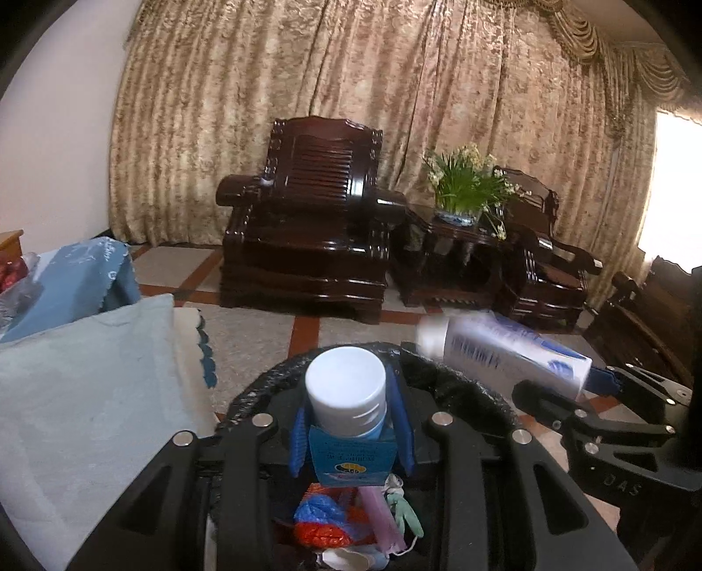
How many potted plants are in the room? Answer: One
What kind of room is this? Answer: A living room
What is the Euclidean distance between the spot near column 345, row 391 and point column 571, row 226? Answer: 2.93 meters
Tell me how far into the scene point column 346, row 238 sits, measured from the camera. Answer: 1.28 meters
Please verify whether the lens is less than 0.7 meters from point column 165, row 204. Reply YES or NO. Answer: NO
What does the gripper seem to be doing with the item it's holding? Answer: Putting it in a trash bin
